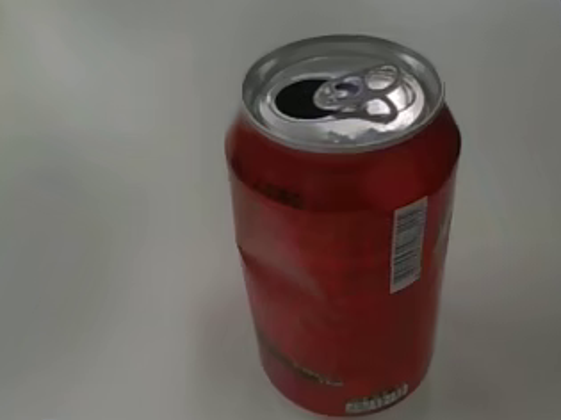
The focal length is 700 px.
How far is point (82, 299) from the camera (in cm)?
30.2
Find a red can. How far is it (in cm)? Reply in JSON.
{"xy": [344, 185], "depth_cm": 17.3}
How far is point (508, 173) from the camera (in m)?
0.348
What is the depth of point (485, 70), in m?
0.413
